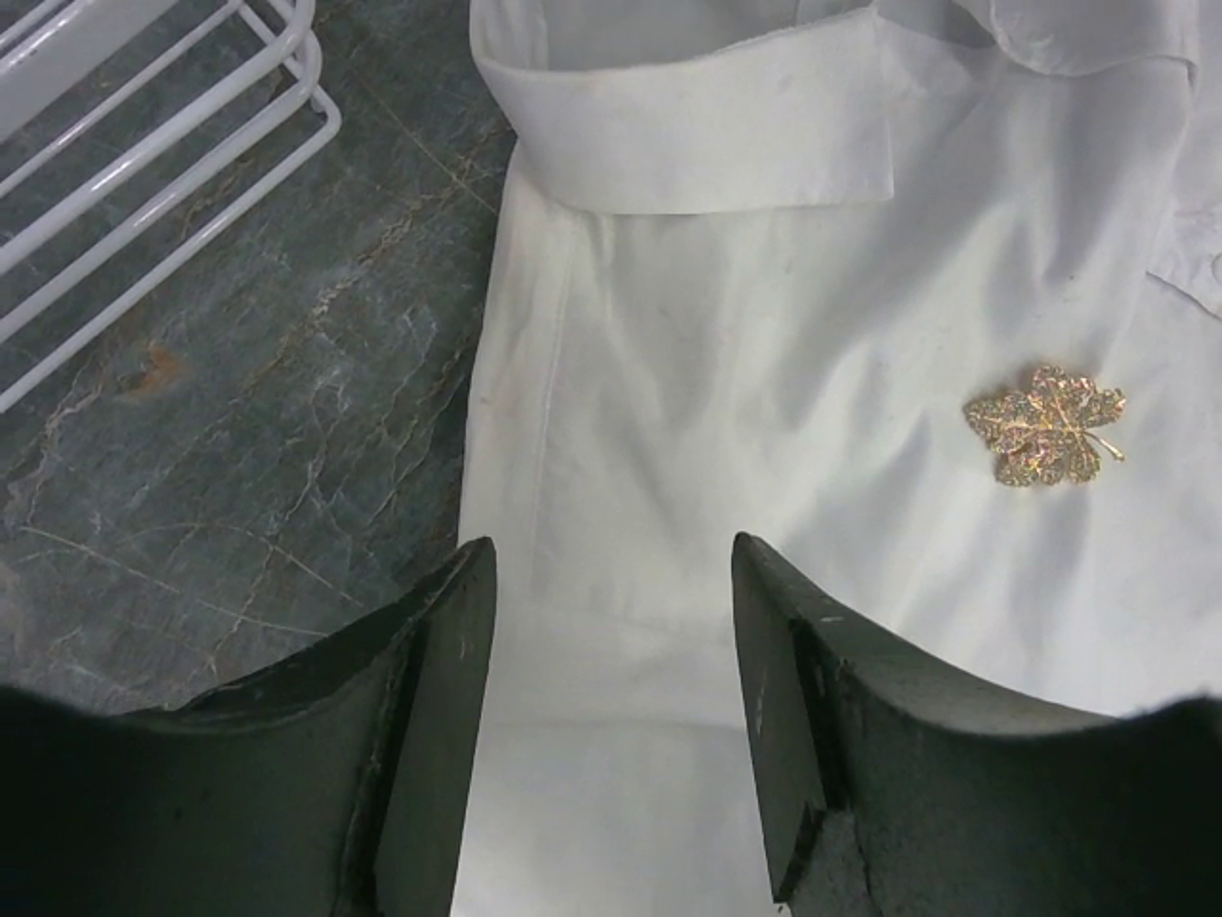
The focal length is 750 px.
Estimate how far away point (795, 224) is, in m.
0.233
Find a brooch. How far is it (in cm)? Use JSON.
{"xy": [1045, 425], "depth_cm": 23.6}
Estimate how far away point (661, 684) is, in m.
0.228
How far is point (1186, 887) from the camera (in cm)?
3.5
